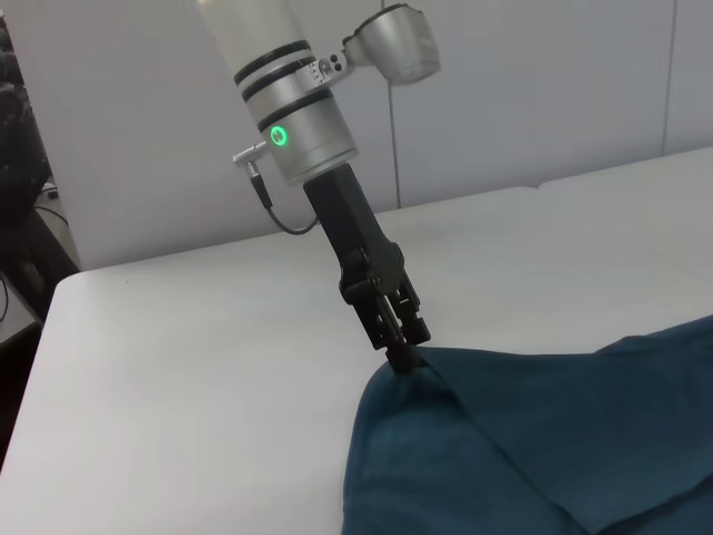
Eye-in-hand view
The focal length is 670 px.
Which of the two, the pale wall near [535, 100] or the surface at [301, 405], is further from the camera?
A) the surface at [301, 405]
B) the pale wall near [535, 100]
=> B
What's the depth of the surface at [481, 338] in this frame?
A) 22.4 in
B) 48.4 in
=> A
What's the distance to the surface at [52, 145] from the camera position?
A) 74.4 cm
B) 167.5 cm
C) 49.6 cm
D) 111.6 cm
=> A
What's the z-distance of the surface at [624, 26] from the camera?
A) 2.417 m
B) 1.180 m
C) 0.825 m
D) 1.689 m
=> C
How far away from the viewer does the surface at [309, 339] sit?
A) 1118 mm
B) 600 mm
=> B
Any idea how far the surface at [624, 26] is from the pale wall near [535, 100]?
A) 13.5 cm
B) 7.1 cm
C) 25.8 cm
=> A
